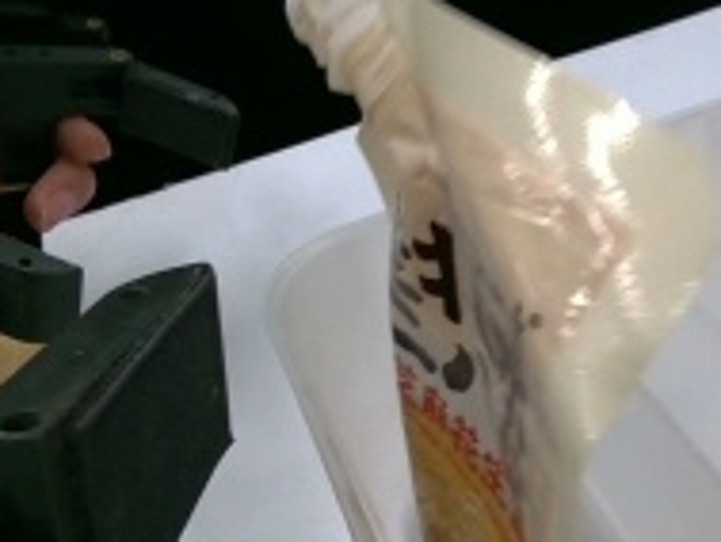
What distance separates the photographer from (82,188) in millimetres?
288

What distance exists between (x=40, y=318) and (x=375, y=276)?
7.9 centimetres

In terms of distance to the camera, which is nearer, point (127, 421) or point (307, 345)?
point (127, 421)

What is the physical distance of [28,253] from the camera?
0.203m

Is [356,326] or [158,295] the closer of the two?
[158,295]

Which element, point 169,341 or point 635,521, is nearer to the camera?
point 169,341

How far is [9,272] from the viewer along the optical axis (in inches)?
7.79

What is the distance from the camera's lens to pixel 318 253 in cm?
19.6

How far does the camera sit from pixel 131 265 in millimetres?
391

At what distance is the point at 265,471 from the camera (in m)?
0.271

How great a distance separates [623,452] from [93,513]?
7.32 inches

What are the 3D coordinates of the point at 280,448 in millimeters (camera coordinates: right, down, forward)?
(-25, 58, 278)

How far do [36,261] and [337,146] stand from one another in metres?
0.250

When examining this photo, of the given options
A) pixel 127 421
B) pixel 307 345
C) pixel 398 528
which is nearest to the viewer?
pixel 127 421

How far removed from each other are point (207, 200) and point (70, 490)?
361 mm

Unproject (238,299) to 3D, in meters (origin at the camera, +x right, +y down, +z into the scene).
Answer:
(-0.049, 0.012, 0.350)

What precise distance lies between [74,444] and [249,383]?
24.2 cm

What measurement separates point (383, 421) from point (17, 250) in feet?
0.315

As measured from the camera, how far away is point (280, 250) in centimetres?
37.2

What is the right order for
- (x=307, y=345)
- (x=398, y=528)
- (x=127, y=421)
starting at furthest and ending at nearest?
(x=398, y=528) > (x=307, y=345) > (x=127, y=421)

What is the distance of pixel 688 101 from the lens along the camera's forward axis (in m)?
0.398

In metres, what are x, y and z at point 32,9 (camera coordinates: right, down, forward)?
(-0.107, -0.087, 0.291)

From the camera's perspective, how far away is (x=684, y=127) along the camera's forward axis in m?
0.213
